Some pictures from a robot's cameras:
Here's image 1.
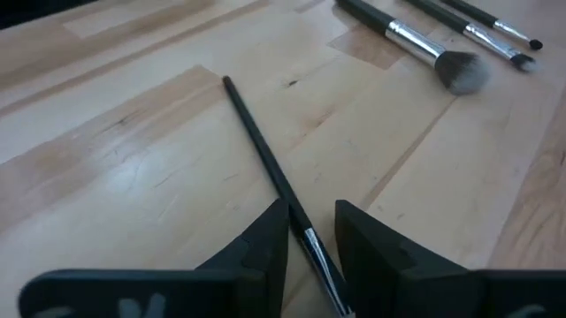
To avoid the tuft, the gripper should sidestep left.
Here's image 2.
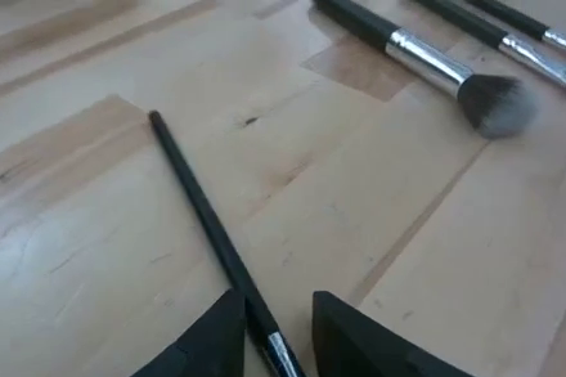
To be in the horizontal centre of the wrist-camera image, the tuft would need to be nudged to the left.
